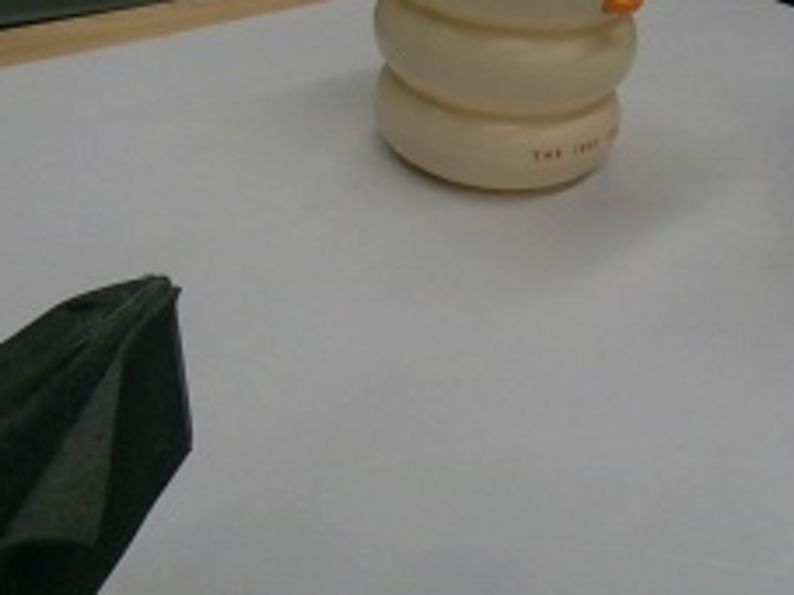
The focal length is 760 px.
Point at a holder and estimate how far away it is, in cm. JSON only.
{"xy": [505, 22], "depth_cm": 24.8}
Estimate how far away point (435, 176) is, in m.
0.305
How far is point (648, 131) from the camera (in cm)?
35.6
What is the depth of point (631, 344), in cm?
23.6
